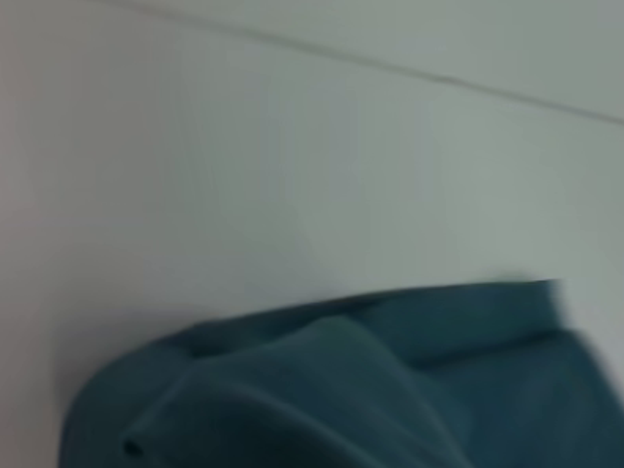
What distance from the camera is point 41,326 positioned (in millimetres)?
358

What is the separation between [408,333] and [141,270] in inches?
5.75

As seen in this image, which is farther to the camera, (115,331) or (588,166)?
(588,166)

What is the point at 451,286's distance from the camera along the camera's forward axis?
20.21 inches

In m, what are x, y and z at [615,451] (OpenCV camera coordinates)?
(0.169, 0.121, 0.542)

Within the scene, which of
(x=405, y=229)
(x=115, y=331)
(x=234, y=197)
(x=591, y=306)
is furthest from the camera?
(x=591, y=306)

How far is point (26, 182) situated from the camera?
37.7cm

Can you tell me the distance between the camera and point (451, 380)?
47.7cm

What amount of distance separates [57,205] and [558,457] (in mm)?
298

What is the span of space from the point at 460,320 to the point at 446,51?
0.639 ft

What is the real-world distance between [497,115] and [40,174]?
33.3 cm

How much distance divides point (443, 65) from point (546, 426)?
0.229 meters

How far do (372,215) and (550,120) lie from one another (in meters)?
0.220

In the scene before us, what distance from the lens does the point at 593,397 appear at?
55.1 cm

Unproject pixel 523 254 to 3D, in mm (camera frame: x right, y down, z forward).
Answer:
(127, 12, 574)

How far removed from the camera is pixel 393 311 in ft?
1.560

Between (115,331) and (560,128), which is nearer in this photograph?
(115,331)

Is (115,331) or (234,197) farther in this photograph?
(234,197)

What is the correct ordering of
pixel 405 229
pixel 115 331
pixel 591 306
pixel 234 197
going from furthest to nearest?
1. pixel 591 306
2. pixel 405 229
3. pixel 234 197
4. pixel 115 331

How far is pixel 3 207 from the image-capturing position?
367mm

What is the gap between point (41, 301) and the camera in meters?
0.362

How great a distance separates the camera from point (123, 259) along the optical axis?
15.41 inches

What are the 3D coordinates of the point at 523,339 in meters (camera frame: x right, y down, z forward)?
(0.118, 0.059, 0.535)
